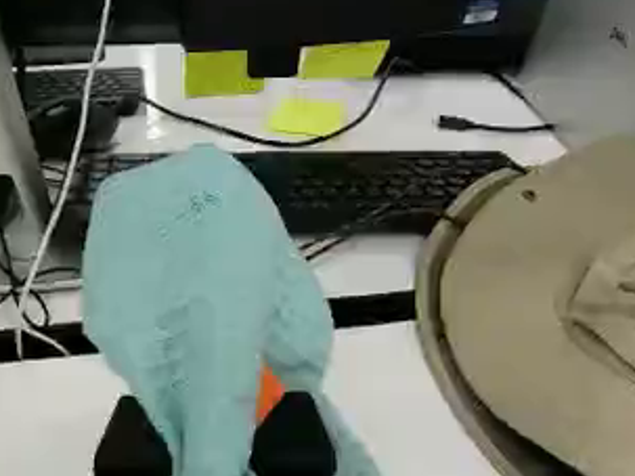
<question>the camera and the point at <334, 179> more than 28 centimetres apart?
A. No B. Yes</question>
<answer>B</answer>
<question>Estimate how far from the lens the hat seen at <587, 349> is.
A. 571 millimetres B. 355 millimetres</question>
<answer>B</answer>
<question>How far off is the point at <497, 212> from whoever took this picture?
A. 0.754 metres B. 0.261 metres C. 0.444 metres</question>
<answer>C</answer>
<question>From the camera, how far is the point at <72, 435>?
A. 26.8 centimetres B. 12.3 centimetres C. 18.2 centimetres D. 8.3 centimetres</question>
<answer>A</answer>
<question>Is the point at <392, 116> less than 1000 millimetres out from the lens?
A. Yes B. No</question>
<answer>A</answer>
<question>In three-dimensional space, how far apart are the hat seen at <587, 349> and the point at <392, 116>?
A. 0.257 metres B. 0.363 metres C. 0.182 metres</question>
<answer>B</answer>
